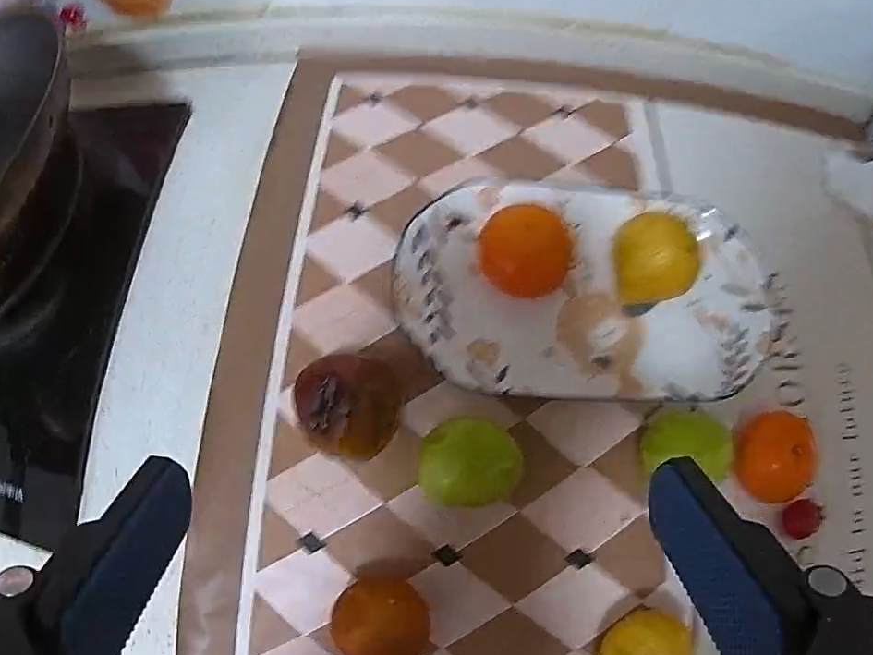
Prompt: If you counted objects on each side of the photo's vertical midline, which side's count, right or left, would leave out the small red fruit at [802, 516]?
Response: left

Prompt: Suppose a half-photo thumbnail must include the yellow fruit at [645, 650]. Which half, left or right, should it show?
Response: right

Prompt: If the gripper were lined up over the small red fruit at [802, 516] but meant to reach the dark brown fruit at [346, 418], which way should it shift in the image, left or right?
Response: left

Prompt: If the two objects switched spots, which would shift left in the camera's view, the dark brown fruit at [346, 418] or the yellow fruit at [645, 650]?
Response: the yellow fruit

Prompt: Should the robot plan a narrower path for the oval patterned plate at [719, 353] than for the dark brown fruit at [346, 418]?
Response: no

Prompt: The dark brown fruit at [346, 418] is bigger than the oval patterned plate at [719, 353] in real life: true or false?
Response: false

